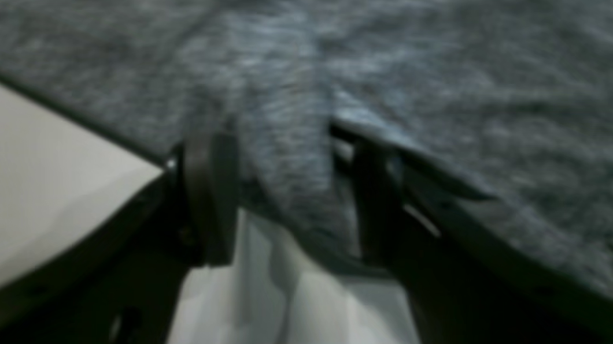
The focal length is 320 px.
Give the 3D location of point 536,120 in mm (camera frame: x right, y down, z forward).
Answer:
(94, -21, 133)

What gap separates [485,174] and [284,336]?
0.332 ft

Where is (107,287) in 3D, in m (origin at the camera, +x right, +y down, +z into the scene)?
(-0.039, 0.022, 0.059)

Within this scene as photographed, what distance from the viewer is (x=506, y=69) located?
0.450ft

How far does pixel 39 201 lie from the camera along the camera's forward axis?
4.99 inches

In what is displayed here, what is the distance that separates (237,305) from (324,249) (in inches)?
1.64

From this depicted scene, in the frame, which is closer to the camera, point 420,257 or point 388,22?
point 420,257

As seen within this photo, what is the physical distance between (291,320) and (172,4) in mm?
137

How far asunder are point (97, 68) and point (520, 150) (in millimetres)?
174

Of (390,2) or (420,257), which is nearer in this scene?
(420,257)

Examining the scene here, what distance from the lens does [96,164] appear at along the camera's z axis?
13.1cm

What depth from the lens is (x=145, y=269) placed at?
70 millimetres

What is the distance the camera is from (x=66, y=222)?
0.13 metres

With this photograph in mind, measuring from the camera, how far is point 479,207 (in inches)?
4.91

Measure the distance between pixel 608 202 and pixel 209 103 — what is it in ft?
0.53

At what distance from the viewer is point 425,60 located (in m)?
0.14

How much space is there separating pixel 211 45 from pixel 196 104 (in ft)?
0.08

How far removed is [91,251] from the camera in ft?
0.20

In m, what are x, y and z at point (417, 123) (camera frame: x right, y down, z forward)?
(0.045, -0.019, 0.130)

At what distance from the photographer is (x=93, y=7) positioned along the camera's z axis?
12.9 cm
